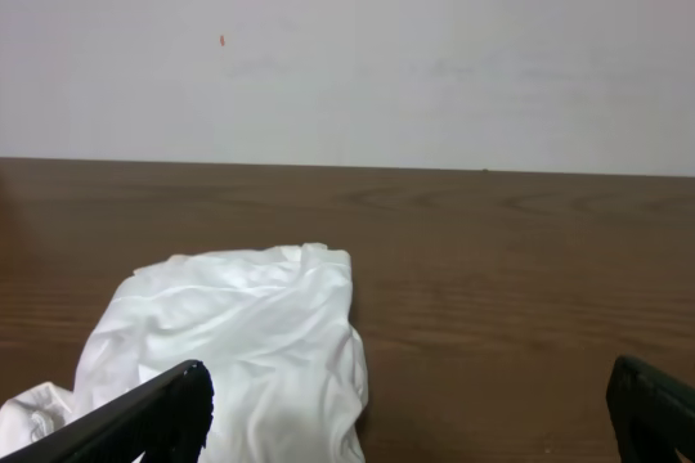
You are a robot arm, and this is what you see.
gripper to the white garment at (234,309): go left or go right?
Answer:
Left, judging by the image.
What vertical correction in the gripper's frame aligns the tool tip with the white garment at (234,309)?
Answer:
The gripper should go 3.9 in down.
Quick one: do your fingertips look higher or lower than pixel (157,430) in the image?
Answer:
In the image, the fingertips appear higher than pixel (157,430).
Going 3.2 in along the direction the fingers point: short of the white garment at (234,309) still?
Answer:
Yes.
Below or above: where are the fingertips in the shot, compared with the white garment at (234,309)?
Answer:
The fingertips appear below the white garment at (234,309) in the shot.
